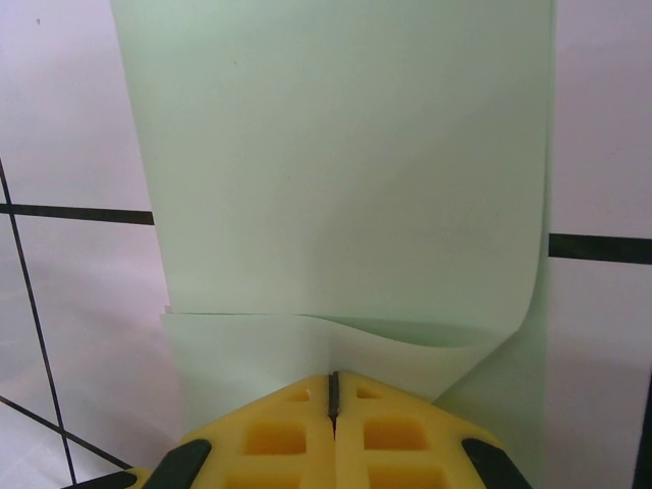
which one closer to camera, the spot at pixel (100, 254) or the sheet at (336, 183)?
the sheet at (336, 183)
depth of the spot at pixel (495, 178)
6.8 cm
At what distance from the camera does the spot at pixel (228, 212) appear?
9.9 cm
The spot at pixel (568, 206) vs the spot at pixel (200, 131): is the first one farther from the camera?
no
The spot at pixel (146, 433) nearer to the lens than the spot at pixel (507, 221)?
no
